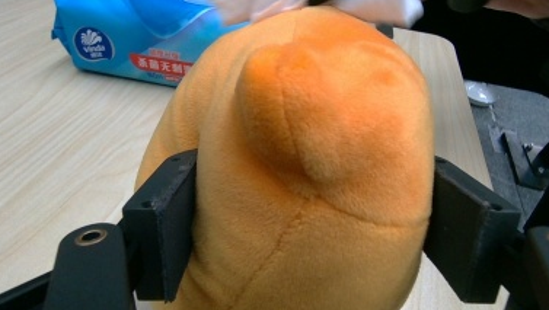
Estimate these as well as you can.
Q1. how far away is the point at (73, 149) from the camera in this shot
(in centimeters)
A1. 21.6 cm

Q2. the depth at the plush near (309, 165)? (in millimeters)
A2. 60 mm

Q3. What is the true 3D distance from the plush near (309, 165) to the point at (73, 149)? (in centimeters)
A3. 21.3 cm

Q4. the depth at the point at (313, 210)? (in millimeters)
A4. 62 mm

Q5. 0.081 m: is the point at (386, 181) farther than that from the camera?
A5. No

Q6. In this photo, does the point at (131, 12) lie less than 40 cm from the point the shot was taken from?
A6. Yes

